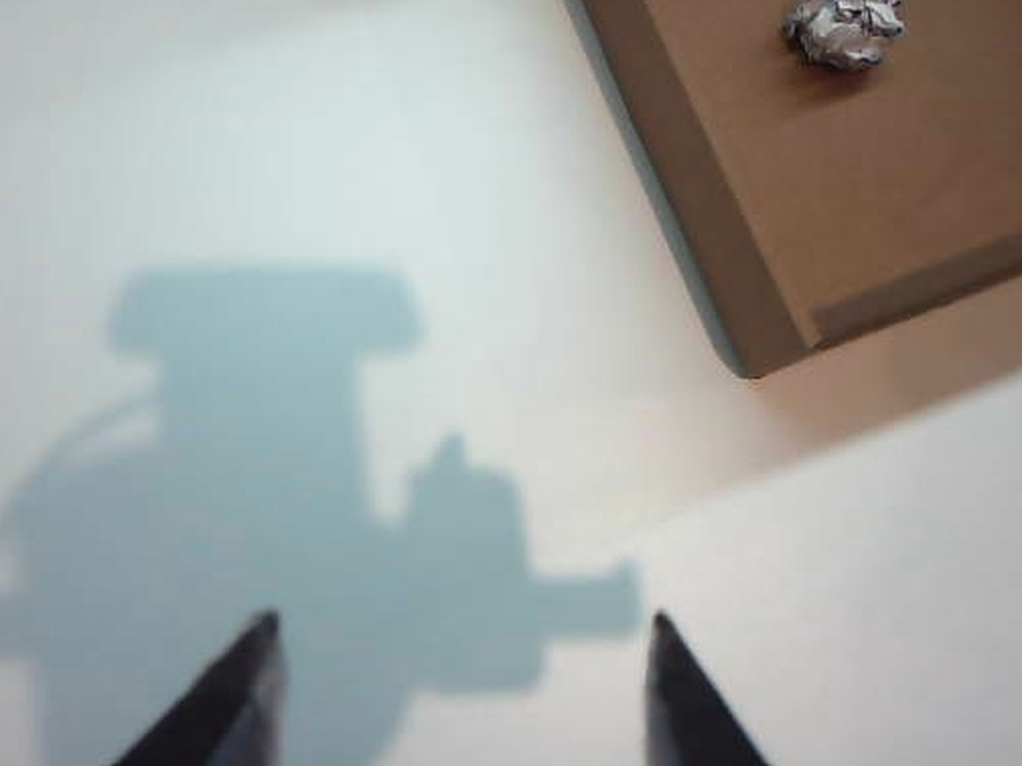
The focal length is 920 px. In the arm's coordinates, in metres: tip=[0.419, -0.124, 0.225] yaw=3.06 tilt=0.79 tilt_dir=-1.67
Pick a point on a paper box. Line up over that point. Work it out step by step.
Paper box: pixel (846, 203)
Where the gripper would land: (505, 585)
Gap right in the image ≈ 0.107 m
Gap up in the image ≈ 0.123 m
Image right, in the arm's axes = (cos(yaw), sin(yaw)) = (cos(3.06), sin(3.06)) = (-0.997, 0.082)
Image up, in the arm's axes = (-sin(yaw), cos(yaw)) = (-0.082, -0.997)
Move = gap right × image right + gap up × image up = 0.107 × (-0.997, 0.082) + 0.123 × (-0.082, -0.997) = (-0.117, -0.114) m
Goal = tip + move = (0.419, -0.124) + (-0.117, -0.114) = (0.302, -0.238) m
Length of the move = √((-0.117)² + (-0.114)²) = 0.163 m
Lined up before the move (within 0.02 m)? 0.163 ≥ 0.02, so no
